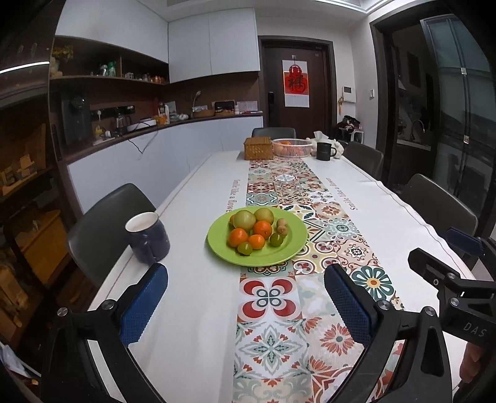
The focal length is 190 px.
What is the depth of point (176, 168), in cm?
175.4
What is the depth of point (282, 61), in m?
1.886
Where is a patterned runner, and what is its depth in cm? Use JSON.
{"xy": [273, 334], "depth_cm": 22.8}
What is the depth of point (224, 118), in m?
1.892
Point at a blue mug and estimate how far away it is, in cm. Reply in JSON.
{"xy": [148, 238], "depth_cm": 33.9}
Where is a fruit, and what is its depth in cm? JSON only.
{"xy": [254, 231], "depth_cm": 40.3}
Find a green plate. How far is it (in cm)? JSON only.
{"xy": [279, 257], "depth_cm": 34.5}
